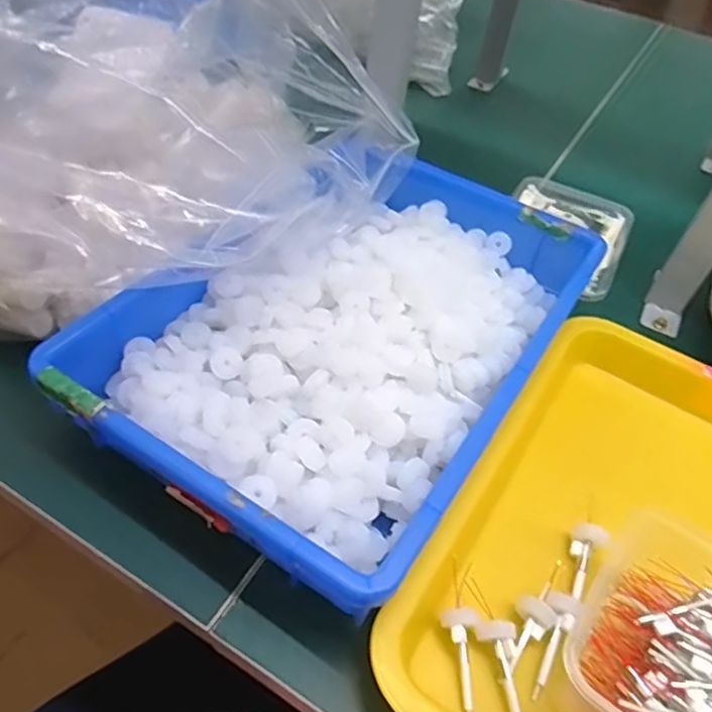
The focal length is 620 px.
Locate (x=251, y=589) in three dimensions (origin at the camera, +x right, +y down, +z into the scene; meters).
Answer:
(-0.059, 0.130, 0.338)

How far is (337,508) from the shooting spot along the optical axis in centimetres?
34.3

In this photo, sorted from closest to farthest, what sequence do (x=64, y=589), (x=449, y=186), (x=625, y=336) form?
(x=625, y=336) < (x=449, y=186) < (x=64, y=589)

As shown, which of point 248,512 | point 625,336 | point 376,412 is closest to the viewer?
point 248,512

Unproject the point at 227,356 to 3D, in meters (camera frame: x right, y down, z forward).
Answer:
(-0.085, 0.001, 0.400)

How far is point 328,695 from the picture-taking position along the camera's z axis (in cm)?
31.2

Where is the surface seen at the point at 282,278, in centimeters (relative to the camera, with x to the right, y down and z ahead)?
(-5.3, -5.4, 43.6)

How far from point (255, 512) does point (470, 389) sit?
16.6cm

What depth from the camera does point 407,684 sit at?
0.29m

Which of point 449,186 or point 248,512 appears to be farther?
point 449,186

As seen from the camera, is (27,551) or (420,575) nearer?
(420,575)

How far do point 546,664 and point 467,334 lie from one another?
0.661 ft

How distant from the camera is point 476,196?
1.812 ft

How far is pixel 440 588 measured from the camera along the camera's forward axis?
343 millimetres

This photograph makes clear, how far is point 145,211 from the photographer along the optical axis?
0.37 m

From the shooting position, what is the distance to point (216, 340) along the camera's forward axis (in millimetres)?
416

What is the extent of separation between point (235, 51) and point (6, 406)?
30.8cm

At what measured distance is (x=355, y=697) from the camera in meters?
0.31

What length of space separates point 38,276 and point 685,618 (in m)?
0.41

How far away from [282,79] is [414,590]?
1.243 ft

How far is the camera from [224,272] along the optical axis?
1.471 ft

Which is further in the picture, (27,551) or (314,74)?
(27,551)

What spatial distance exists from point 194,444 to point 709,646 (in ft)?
0.91
